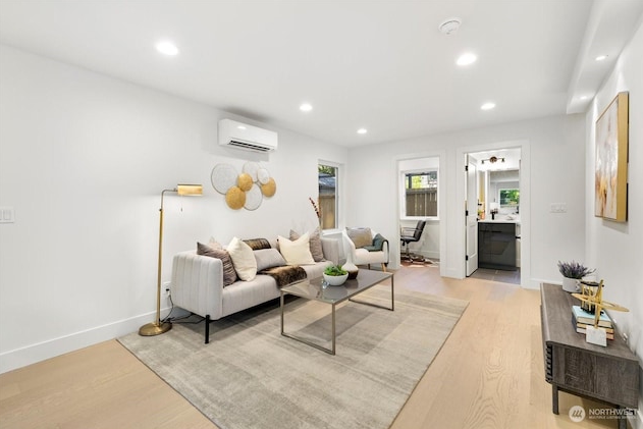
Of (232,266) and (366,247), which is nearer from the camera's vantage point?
(232,266)

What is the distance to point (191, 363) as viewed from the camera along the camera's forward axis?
2.23 meters

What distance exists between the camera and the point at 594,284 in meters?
2.08

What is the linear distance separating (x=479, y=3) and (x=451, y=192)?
3.38 metres

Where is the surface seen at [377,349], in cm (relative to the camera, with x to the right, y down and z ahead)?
(49, 117, 240)

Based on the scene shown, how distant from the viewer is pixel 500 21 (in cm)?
192

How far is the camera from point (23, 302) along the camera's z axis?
2.24 metres

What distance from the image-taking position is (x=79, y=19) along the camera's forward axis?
1893 mm

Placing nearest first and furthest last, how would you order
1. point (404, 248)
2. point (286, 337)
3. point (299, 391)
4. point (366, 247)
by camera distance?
1. point (299, 391)
2. point (286, 337)
3. point (366, 247)
4. point (404, 248)

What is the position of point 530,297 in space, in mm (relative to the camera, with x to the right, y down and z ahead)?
(2800, 1108, 3710)

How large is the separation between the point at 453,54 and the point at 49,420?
3817mm

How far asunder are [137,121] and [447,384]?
3.62 meters

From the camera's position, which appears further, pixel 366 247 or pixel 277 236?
pixel 366 247

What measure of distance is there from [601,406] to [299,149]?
4.41 metres

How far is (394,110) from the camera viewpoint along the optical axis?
3705 mm

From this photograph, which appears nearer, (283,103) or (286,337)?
(286,337)

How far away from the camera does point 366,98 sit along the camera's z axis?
130 inches

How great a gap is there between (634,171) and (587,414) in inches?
58.6

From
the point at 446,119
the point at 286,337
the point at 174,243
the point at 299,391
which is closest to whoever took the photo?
the point at 299,391

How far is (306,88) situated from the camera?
301cm

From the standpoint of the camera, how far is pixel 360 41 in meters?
2.13

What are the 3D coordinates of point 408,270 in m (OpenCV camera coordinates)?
(1.68, 1.09, 5.38)

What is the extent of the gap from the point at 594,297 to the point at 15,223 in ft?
13.8
